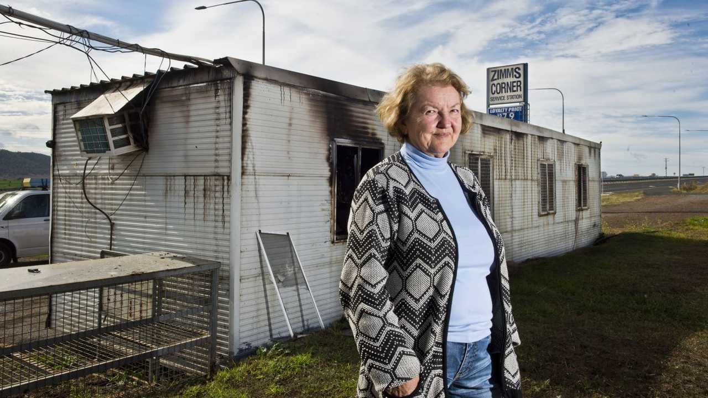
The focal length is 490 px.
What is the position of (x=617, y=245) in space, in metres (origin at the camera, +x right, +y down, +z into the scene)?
(7.26, 1.29, 13.63)

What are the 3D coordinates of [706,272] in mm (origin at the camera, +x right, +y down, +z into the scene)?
(6908, 1449, 9695)

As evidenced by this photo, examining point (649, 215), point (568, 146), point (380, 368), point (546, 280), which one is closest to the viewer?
point (380, 368)

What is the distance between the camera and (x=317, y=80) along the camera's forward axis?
234 inches

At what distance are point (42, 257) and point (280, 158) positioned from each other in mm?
10053

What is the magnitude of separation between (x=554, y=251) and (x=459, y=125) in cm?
1153

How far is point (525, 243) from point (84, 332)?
9.43 m

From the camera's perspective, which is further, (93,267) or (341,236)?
(341,236)

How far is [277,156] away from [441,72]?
3592 mm

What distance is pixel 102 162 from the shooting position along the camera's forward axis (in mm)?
6105

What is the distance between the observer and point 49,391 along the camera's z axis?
14.8 feet

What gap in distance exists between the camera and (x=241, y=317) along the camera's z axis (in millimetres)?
5055

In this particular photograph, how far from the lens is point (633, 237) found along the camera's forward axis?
15234 millimetres

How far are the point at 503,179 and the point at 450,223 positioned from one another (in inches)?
347

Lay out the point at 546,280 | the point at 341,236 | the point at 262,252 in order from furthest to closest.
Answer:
the point at 546,280
the point at 341,236
the point at 262,252

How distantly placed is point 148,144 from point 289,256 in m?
2.06

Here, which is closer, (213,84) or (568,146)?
(213,84)

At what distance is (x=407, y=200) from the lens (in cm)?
188

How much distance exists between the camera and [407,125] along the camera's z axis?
2121 mm

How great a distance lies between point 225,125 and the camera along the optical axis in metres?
5.04

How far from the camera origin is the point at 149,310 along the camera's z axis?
5.25m

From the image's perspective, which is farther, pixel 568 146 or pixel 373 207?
pixel 568 146

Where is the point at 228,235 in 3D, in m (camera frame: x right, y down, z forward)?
(-1.28, 0.38, 5.04)
